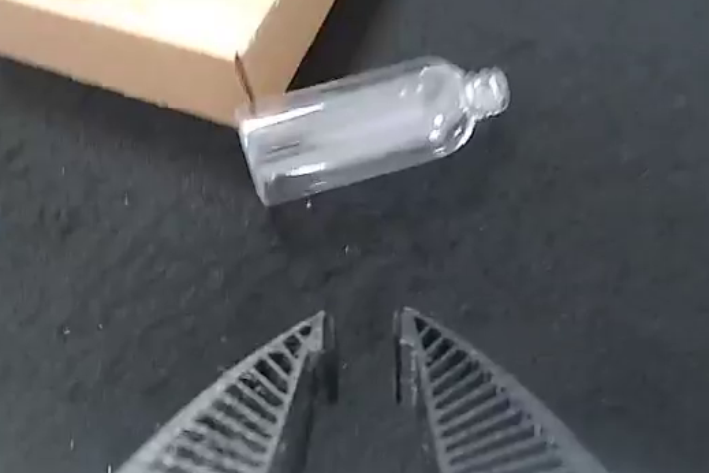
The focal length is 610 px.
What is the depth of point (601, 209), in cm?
25.8
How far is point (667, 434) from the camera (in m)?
0.22
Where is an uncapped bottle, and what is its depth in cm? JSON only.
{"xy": [359, 127], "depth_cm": 24.7}
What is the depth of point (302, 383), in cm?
11.5
